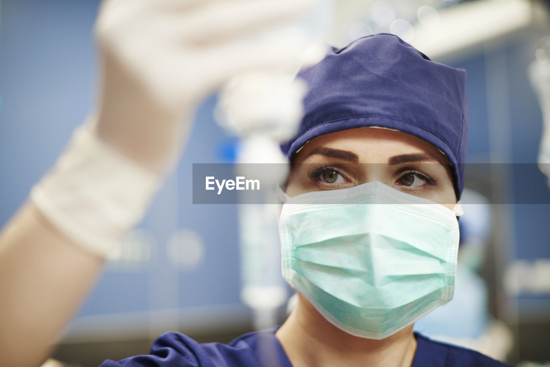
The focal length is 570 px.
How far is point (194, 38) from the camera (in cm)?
32.1
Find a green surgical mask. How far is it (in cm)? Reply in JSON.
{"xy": [370, 256], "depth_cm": 45.1}
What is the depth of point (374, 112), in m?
0.456
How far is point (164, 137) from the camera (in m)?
0.325
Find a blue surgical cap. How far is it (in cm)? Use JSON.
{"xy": [387, 96], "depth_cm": 46.2}
